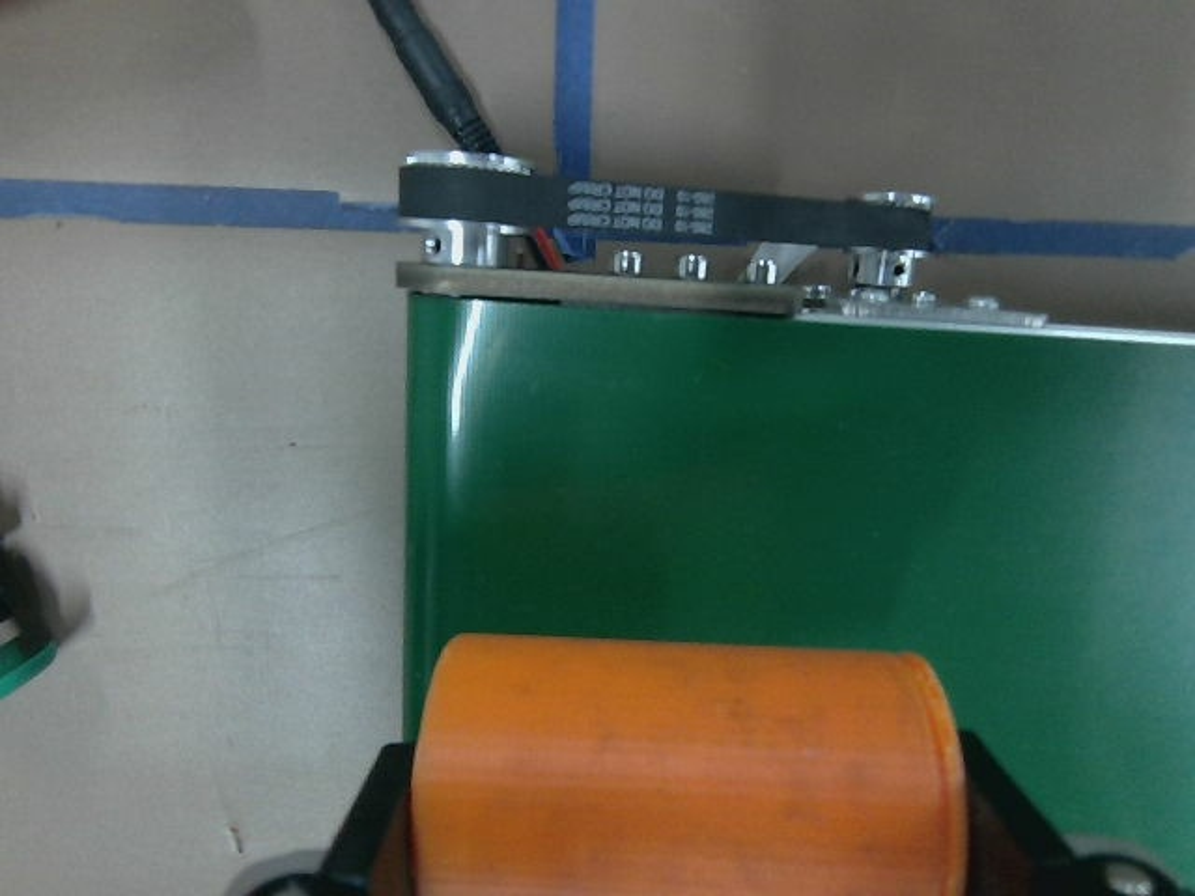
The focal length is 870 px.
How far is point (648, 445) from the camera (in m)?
0.182
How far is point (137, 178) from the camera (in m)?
0.226
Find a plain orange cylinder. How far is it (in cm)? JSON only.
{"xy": [587, 766], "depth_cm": 13.3}
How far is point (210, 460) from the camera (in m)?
0.246
